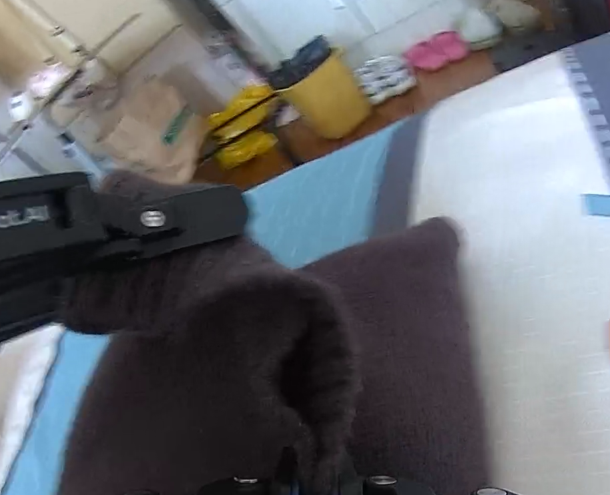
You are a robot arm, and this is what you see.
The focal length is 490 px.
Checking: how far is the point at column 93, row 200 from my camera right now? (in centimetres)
11.7

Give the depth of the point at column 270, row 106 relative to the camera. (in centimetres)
169.9

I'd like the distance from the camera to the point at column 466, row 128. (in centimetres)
34.1

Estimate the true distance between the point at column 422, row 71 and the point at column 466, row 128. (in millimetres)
1262

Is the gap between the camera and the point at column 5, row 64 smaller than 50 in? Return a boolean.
False

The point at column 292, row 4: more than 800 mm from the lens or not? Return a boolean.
True

